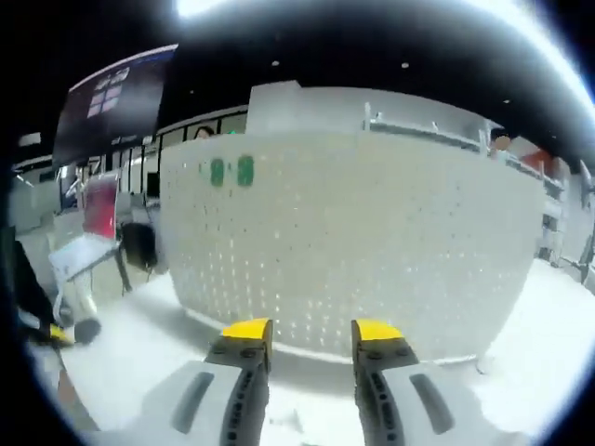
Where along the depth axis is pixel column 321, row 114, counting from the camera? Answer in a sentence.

I'd say 247.3 centimeters.

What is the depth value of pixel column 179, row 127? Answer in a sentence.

That's 352.4 centimeters.

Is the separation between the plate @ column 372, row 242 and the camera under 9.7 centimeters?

No.

